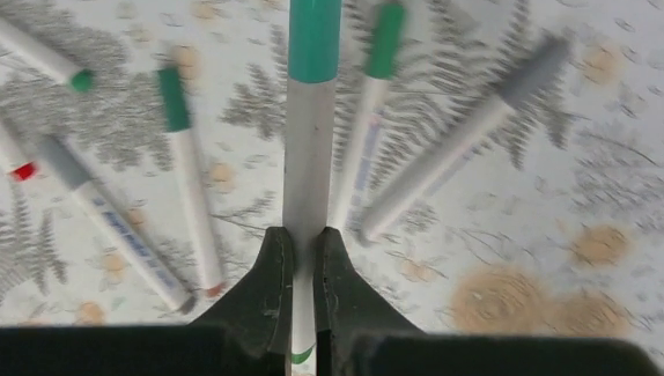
Which is closer to the camera if you compare the spot at (362, 229) and the thin white plastic pen barrel at (308, 147)? Between the spot at (362, 229) and the thin white plastic pen barrel at (308, 147), the lens is nearest to the thin white plastic pen barrel at (308, 147).
So how far is the spot at (53, 132) from the thin white plastic pen barrel at (308, 147)? (in centimetres) A rough figure will do. The spot at (53, 132) and the thin white plastic pen barrel at (308, 147) are 21 cm apart.
What's the z-distance of the spot at (53, 132) from the camera? (in centimetres) A rough figure will do. The depth at the spot at (53, 132) is 27 cm.
What's the depth of the spot at (190, 29) in this frame? (in centimetres) A rough figure will do. Judging by eye, the spot at (190, 29) is 23 cm from the camera.
Estimate the true distance between the spot at (362, 229) and the spot at (504, 117). (in centimetres) A rough figure will do. The spot at (362, 229) and the spot at (504, 117) are 9 cm apart.
What distance is the spot at (531, 255) from the camera at? (in centimetres) A rough figure will do. The z-distance from the camera to the spot at (531, 255) is 24 cm.
Please give distance of the spot at (190, 29) from the spot at (529, 299). (in centimetres) A rough figure will do. Measured in 3D, the distance from the spot at (190, 29) to the spot at (529, 299) is 21 cm.
